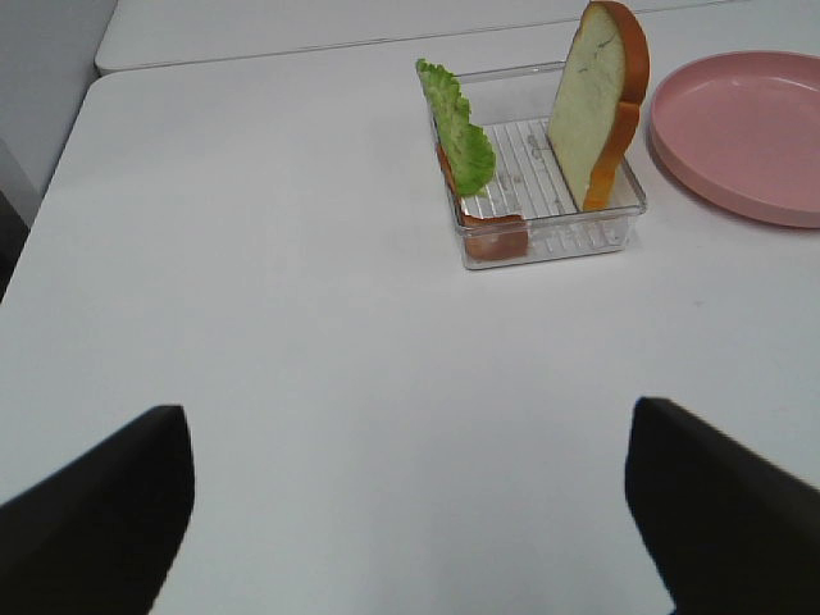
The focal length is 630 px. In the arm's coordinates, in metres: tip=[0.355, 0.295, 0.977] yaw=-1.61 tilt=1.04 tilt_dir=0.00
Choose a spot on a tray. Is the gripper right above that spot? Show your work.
Tray: pixel (519, 229)
Where the gripper would land: below the image
Gap right in the image ≈ 0.068 m
Gap up in the image ≈ 0.246 m
Image right, in the arm's axes = (cos(yaw), sin(yaw)) = (cos(-1.61), sin(-1.61)) = (-0.039, -0.999)
Image up, in the arm's axes = (-sin(yaw), cos(yaw)) = (0.999, -0.039)
Move = gap right × image right + gap up × image up = 0.068 × (-0.039, -0.999) + 0.246 × (0.999, -0.039) = (0.243, -0.078) m
Goal = tip + move = (0.355, 0.295) + (0.243, -0.078) = (0.598, 0.217) m
Length of the move = √(0.243² + (-0.078)²) = 0.255 m
Lined up (within 0.02 m)? 0.255 ≥ 0.02, so no
